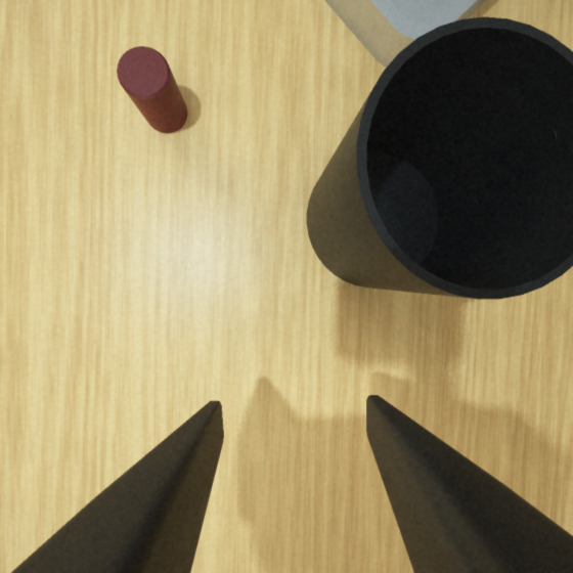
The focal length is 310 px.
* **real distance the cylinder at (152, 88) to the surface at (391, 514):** 27.0 cm
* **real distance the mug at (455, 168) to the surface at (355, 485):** 19.2 cm
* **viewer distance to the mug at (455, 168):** 16.0 cm
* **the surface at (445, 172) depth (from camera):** 16.8 cm
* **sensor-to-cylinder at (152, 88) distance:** 14.0 cm
